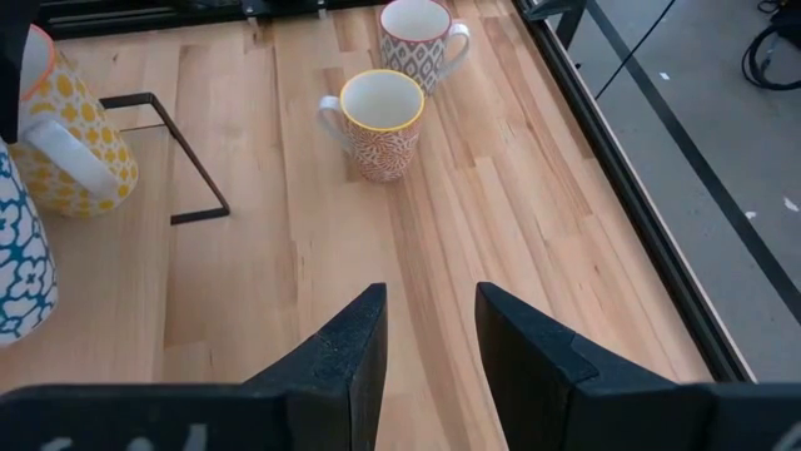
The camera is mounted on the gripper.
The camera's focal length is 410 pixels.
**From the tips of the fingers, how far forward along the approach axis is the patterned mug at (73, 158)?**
11.8 cm.

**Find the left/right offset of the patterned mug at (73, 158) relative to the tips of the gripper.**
Left 18.3 cm.

